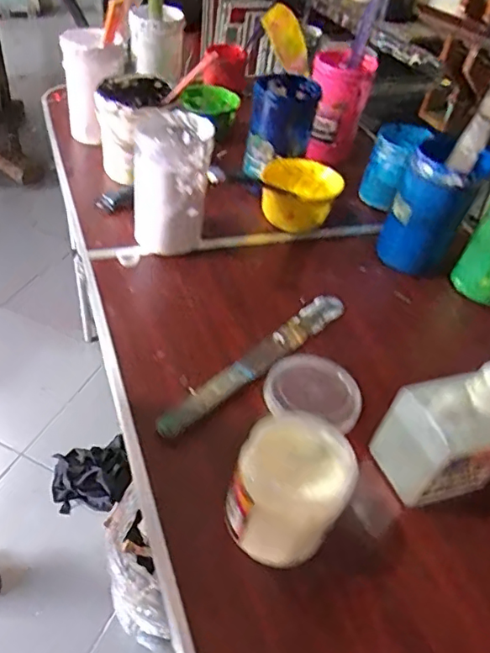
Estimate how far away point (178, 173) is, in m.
0.645
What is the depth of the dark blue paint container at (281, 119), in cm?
79.6
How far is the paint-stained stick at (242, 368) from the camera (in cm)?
59.4
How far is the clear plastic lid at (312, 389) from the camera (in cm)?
56.2
